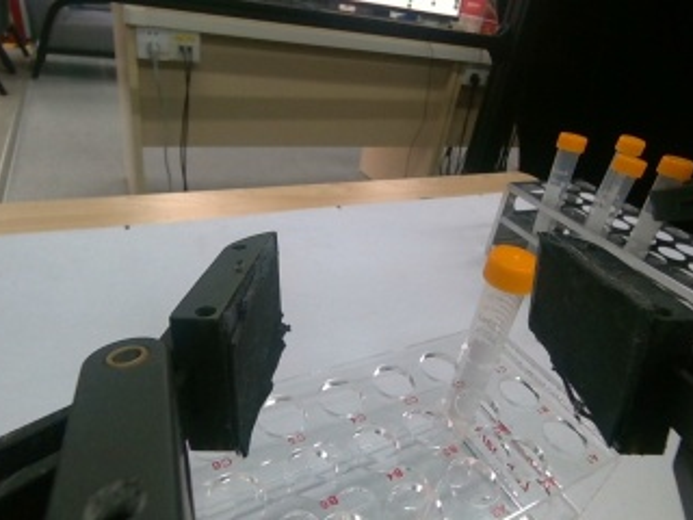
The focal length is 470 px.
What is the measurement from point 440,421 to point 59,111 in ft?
10.310

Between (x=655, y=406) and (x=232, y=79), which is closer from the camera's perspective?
(x=655, y=406)

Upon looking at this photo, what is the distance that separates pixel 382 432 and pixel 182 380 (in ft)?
0.358

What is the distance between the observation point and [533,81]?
57.29 inches

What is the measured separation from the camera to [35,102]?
2.771m

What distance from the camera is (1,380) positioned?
0.245m

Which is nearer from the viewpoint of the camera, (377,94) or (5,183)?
(377,94)

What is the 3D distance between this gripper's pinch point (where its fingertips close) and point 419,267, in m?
0.301

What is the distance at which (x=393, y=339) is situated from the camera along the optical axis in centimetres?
32.1

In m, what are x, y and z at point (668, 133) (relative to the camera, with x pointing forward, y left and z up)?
(1.113, -0.783, 0.308)

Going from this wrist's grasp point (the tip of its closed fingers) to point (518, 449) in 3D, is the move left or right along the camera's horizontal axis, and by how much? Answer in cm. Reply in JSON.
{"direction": "right", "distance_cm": 5.0}

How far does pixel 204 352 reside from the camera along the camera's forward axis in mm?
73

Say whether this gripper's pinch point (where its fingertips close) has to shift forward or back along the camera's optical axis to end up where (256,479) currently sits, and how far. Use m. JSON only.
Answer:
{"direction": "forward", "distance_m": 0.032}

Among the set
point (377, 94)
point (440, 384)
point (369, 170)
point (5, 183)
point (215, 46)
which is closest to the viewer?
point (440, 384)

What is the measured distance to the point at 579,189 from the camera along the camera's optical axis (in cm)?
42.4

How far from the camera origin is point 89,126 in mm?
2558

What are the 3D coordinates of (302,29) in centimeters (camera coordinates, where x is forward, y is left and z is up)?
(145.5, 13.7, 71.5)

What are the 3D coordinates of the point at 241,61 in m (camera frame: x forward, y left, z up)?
(1.470, 0.326, 0.618)

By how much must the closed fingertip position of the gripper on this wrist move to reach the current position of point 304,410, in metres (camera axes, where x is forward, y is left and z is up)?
(0.058, 0.028, -0.052)

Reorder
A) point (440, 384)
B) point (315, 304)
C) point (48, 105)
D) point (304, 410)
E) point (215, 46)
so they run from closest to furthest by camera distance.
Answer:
point (304, 410), point (440, 384), point (315, 304), point (215, 46), point (48, 105)

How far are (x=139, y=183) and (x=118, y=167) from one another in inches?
27.37

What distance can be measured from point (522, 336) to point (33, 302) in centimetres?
33.2

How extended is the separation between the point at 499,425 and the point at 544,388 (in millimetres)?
32

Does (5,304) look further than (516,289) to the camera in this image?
Yes

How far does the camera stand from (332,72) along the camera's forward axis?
1.593 meters

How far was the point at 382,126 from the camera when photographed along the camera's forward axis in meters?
1.773

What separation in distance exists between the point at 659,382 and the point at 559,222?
32.5 centimetres
